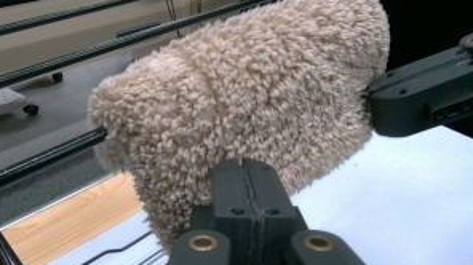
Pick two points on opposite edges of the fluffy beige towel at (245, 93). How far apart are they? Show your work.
Real span ≈ 6.8 cm
Endpoints: (214, 24), (291, 193)
Apparent span = sqrt((291 - 214)^2 + (193 - 24)^2) = 186 px
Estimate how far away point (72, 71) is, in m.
2.006
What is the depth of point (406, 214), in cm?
42.1
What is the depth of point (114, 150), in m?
0.103
